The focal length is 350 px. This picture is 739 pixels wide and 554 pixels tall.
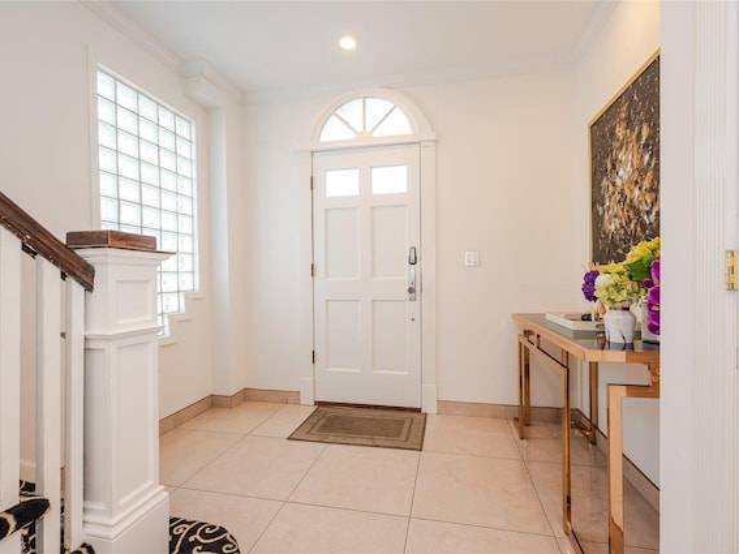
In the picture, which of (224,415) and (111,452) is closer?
(111,452)

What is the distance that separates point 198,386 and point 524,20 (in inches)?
138

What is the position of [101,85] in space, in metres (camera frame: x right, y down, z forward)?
(-1.62, -1.16, 2.11)

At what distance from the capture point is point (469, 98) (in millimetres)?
2693

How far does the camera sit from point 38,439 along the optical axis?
1.01 meters

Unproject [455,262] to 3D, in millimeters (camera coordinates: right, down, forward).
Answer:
(685, -114, 2737)

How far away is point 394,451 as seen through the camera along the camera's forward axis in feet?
7.19

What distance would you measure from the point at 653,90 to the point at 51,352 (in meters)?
2.53

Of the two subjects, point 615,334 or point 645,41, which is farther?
point 645,41

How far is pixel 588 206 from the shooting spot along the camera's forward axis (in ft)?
7.72

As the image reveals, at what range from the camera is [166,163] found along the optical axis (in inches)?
101

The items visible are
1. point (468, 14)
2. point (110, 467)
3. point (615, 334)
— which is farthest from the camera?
point (468, 14)

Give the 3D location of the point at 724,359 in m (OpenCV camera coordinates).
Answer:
(0.77, 0.18, 0.74)

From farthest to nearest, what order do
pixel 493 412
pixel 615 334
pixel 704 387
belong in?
pixel 493 412
pixel 615 334
pixel 704 387

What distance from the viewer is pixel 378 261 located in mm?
2874

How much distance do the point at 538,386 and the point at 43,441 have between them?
2785 millimetres

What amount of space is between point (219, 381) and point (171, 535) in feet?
5.14

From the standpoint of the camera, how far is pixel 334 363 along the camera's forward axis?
9.76 ft

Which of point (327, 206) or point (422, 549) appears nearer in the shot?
point (422, 549)

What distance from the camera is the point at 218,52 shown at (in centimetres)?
252

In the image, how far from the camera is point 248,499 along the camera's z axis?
1.72m

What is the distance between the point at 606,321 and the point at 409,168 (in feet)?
6.16

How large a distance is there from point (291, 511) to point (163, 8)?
2887 millimetres
